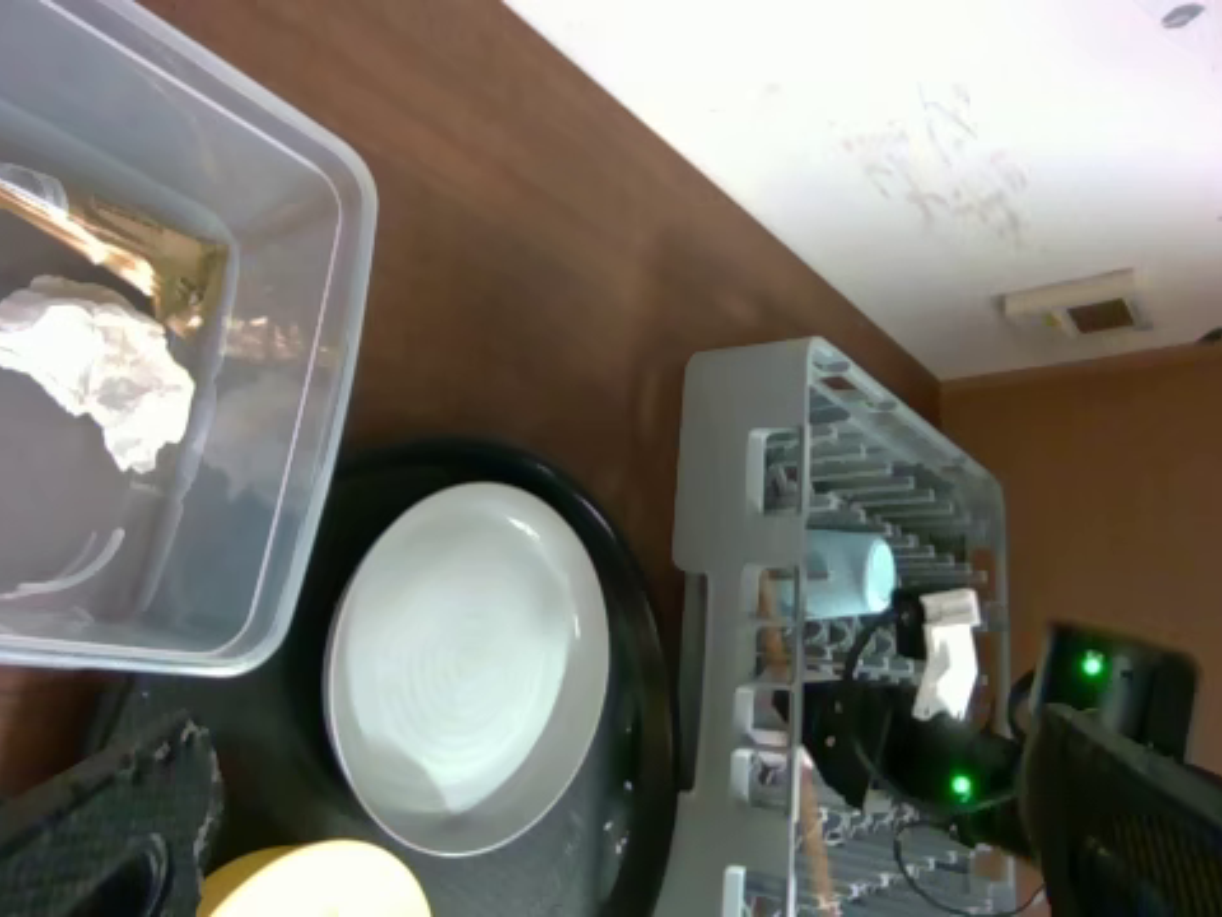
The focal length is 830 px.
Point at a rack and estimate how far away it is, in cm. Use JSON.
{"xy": [892, 492], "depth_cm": 80.6}
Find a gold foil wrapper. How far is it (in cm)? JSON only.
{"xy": [169, 263], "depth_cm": 31.5}
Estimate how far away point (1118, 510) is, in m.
0.954
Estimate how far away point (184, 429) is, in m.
0.325
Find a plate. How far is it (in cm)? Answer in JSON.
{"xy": [467, 635], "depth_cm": 44.5}
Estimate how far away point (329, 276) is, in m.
0.297
